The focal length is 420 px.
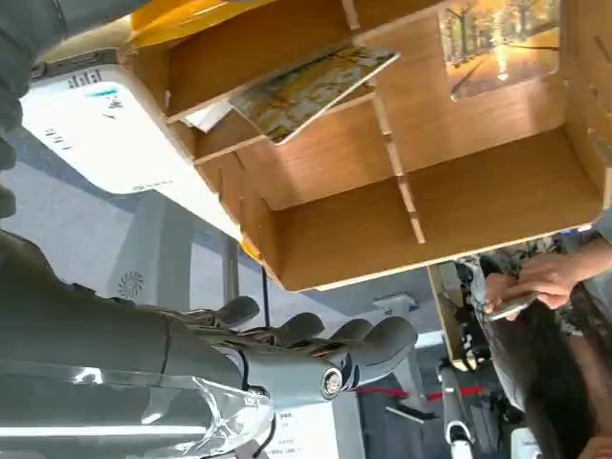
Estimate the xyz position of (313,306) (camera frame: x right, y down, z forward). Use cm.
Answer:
(6.1, 69.6, 374.5)

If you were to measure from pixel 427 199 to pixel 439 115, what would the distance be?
5.5cm

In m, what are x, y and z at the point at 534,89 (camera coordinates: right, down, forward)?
(0.135, -0.083, 0.249)

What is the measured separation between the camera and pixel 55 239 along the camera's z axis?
213.8 cm

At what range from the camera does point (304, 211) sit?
1.043 ft

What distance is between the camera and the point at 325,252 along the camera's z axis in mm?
298

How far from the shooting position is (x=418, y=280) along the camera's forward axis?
3.55 m

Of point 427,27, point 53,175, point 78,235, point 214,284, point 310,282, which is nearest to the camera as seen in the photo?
point 427,27

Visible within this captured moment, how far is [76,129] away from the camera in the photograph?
11.05 inches

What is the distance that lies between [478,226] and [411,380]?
11.642 ft

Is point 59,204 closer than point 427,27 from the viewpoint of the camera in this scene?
No

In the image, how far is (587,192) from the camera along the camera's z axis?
0.25 metres

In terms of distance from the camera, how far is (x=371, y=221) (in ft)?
0.96

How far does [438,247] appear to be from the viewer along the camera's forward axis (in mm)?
267

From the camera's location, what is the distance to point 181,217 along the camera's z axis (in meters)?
1.51

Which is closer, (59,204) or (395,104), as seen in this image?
(395,104)

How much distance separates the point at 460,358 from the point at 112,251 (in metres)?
1.98

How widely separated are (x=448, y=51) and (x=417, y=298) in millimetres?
3976

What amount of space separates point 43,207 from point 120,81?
190.6 centimetres

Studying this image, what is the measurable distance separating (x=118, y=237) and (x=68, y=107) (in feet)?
7.03

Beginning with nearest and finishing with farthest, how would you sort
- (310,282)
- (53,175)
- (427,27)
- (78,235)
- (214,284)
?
(427,27) → (310,282) → (53,175) → (78,235) → (214,284)

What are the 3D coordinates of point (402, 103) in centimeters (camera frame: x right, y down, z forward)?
(5.8, -7.7, 25.5)

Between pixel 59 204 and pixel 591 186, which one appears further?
pixel 59 204
